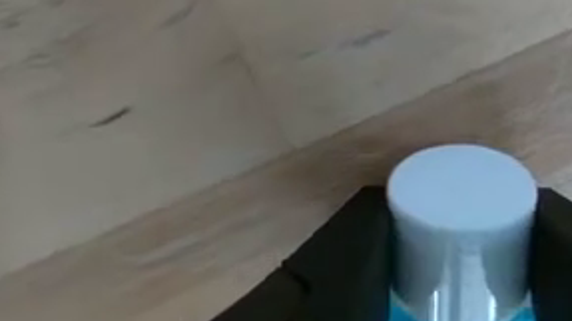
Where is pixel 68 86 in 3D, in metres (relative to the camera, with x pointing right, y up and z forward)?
(-0.029, 0.010, 0.094)

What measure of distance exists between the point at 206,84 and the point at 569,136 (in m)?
0.057

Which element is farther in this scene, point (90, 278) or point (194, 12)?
point (90, 278)

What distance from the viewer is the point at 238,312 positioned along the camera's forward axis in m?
0.069

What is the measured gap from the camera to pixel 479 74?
0.093 metres

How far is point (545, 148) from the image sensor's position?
100mm

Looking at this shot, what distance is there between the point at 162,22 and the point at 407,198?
41 millimetres

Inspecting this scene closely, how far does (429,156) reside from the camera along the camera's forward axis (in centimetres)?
9.5

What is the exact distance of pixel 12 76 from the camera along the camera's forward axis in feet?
0.307

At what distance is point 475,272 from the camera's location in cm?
8.8

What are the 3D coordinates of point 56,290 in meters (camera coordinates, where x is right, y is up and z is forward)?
(-0.036, -0.020, 0.112)

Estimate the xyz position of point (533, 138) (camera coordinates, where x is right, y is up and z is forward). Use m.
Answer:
(0.040, 0.003, 0.099)

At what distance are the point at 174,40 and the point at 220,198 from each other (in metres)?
0.026

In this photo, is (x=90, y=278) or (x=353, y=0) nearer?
(x=353, y=0)

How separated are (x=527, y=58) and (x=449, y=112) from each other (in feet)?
0.047

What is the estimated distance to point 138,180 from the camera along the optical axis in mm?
102

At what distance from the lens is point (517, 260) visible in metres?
0.090

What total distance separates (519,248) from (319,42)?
4.0 centimetres

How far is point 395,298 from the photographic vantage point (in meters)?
0.096
